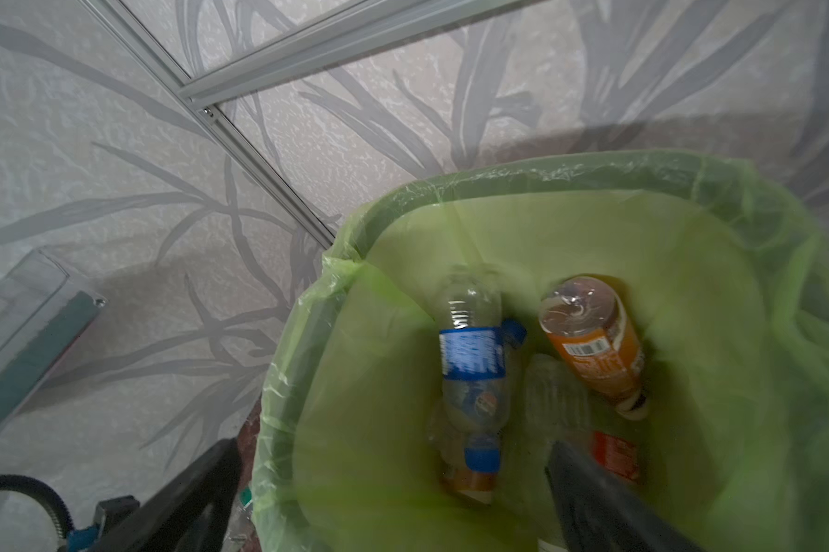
(1) Swinging the camera right or left would put the light green bag at (716, 250) farther from the centre of view. Which is it?
Options: right | left
Solution: left
(2) If the gripper moved sideways into the bottle at (583, 318), which side of the gripper, right or left, would lead into the contact, as the camera sees it?
Options: right | left
Solution: right
(3) After a top-bottom mirror of this image, would the bottle at (583, 318) sit in the right or left half?
Options: left | right
Solution: right
(4) Suppose a camera move to centre the light green bag at (716, 250) is too large. Which side of centre will the light green bag at (716, 250) end up on, left or right?
Options: left | right
Solution: left
